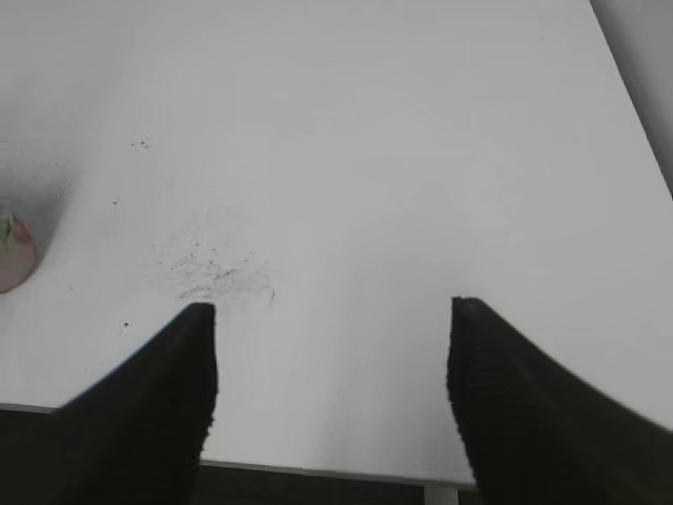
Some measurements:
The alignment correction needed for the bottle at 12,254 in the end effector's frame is 9.3 inches left and 4.0 inches down.
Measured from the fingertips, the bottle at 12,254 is 14.2 inches away.
